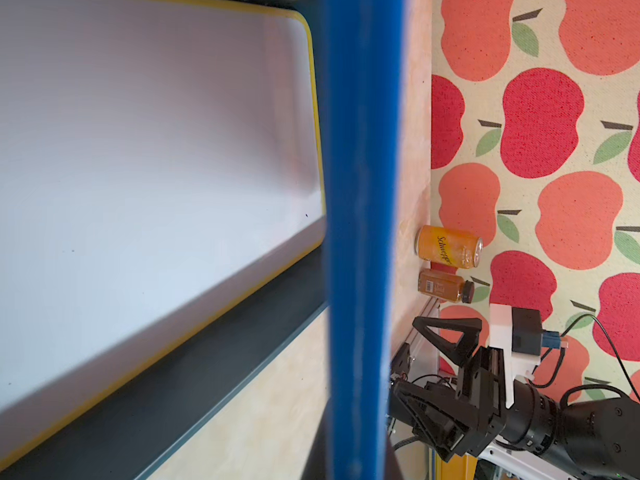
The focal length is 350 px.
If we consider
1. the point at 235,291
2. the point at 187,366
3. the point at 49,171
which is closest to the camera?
the point at 49,171

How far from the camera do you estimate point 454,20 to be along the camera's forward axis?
1.982 ft

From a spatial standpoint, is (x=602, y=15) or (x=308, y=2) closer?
(x=308, y=2)

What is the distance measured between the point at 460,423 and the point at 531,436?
0.077 meters

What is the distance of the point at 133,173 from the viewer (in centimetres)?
20.9

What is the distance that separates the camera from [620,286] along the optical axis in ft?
2.005

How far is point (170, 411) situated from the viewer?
0.230m

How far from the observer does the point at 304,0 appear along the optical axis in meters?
0.277

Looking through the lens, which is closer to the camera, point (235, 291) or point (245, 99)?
point (245, 99)

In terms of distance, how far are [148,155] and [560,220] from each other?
0.700 metres

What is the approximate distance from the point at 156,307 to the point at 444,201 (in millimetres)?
656

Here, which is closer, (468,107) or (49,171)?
(49,171)

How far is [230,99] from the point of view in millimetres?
251

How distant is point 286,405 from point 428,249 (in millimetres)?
375

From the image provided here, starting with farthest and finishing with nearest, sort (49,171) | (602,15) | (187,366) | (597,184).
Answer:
(597,184) → (602,15) → (187,366) → (49,171)

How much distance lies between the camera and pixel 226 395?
240 mm

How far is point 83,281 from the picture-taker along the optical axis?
203mm

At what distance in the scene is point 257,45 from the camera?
0.856 feet

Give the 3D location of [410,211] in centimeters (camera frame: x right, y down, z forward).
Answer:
(16.9, -5.0, 62.7)

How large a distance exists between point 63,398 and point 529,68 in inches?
28.14

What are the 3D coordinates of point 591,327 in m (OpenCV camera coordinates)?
(0.553, 0.166, 0.674)

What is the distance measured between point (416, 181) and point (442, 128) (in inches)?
6.12

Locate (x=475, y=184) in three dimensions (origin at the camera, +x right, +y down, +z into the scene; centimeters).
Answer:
(32.8, -11.0, 70.1)
